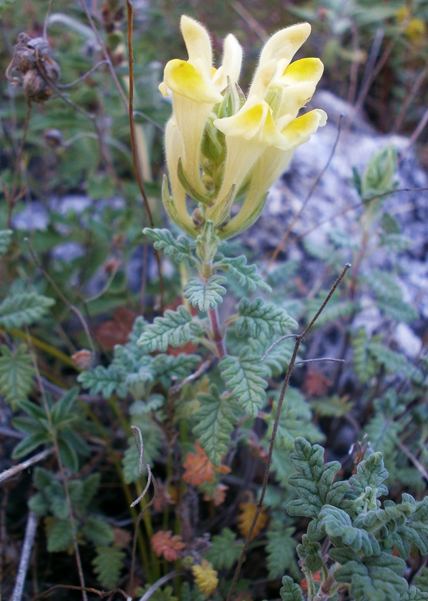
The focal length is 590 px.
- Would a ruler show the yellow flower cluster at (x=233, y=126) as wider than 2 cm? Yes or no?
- yes
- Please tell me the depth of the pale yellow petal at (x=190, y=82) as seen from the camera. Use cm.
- About 12.7 cm.
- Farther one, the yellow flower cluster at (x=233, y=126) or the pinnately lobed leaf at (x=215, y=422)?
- The pinnately lobed leaf is further.
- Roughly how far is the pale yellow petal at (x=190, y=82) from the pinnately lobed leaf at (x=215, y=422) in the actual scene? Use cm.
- About 8.1 cm.
